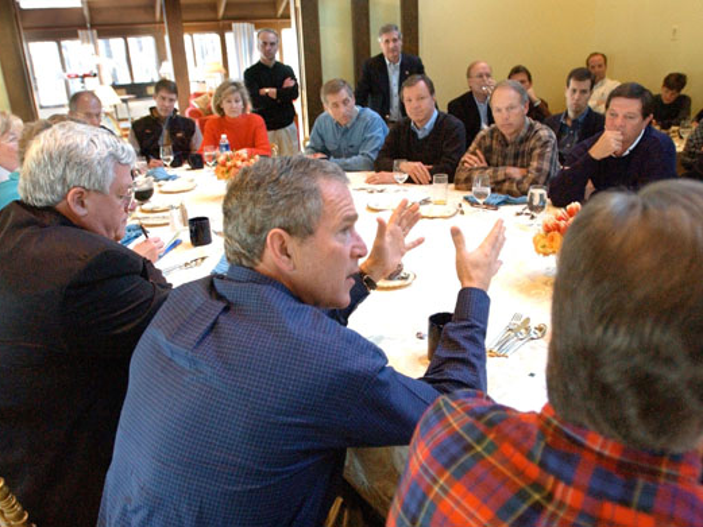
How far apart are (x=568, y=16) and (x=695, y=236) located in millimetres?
6742

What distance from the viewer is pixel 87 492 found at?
1.31m

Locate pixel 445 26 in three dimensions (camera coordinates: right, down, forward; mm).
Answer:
(1035, -2597, 5976)

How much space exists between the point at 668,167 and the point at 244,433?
8.11 feet

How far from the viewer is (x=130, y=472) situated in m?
0.91

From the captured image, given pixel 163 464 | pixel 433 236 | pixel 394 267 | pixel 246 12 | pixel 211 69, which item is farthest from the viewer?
pixel 246 12

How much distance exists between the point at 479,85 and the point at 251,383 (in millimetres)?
4390

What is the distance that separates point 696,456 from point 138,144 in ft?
15.2

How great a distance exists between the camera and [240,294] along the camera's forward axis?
3.09 feet

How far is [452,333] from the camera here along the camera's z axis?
114cm

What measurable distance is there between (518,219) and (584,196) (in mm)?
512

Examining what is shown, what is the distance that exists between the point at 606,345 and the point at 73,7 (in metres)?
11.7

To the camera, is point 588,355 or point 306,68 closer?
point 588,355

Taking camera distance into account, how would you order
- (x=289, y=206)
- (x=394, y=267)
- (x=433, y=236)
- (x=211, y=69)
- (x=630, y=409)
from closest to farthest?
(x=630, y=409) < (x=289, y=206) < (x=394, y=267) < (x=433, y=236) < (x=211, y=69)

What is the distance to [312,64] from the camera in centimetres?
587

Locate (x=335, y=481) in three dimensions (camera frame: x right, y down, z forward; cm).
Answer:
(-3, 42, 104)

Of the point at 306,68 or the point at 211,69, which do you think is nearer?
the point at 306,68

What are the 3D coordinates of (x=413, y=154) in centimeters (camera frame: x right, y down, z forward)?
(41, -73, 363)

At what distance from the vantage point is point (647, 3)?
19.1 feet

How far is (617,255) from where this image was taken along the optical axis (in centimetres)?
54

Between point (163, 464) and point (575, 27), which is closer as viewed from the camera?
point (163, 464)

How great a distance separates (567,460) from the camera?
570 millimetres

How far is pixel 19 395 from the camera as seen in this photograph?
126 cm
